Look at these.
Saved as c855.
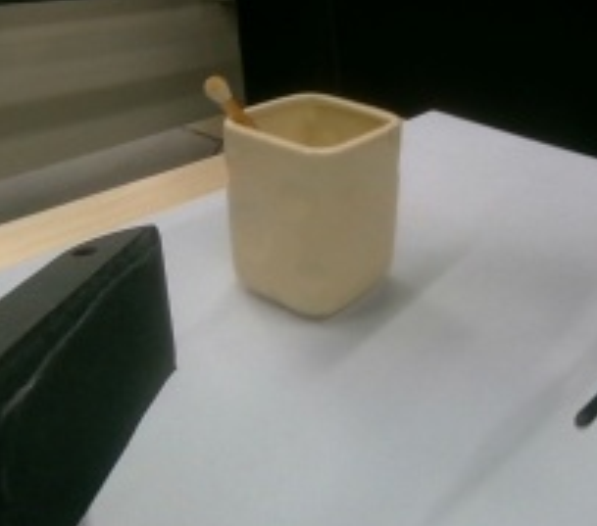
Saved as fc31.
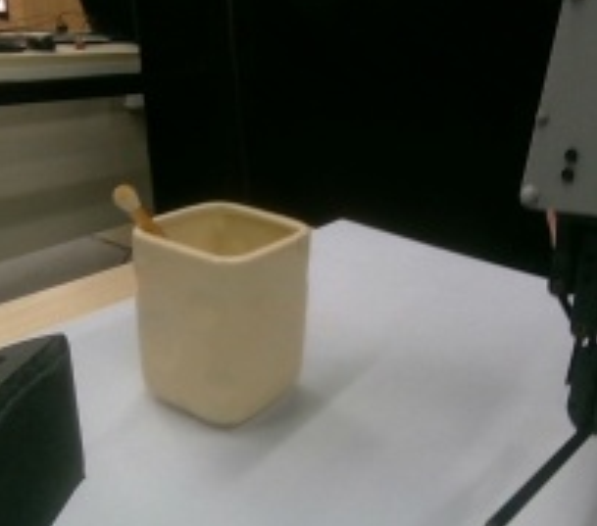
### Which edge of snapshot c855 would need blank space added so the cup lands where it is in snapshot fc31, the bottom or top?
top

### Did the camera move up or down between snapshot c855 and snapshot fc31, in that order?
up

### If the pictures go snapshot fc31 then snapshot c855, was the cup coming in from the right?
no

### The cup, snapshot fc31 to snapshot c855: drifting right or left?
right

